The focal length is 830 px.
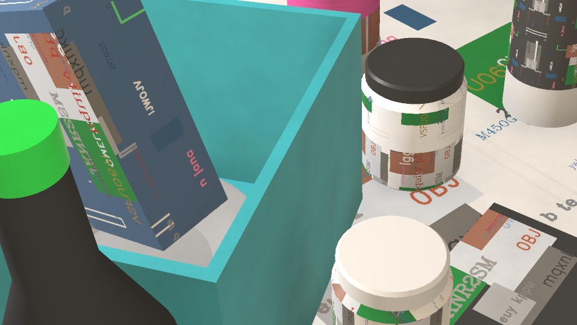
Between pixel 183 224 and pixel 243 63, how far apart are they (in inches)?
5.77

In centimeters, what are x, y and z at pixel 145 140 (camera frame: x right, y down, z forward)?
(-8.8, -1.3, 50.8)

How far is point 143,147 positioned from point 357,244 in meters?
0.145

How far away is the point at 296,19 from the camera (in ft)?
1.905

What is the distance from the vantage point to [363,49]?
674 millimetres

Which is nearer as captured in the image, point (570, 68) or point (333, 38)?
point (333, 38)

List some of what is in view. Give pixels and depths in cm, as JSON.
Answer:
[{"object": "jar", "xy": [391, 275], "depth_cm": 44.7}]

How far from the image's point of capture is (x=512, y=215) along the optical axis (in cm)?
62.4

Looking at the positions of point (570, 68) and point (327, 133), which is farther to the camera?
point (570, 68)

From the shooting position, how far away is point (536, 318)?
54.6 cm

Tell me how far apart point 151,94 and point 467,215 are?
28.1 centimetres

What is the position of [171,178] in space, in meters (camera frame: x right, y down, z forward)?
(-0.074, 0.010, 0.524)

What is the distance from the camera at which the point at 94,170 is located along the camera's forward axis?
1.737ft

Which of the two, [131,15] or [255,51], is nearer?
[131,15]

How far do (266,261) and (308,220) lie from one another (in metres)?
0.078

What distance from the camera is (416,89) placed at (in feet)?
2.017

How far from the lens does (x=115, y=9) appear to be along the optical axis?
0.484m

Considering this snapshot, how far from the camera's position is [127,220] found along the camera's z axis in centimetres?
53.8
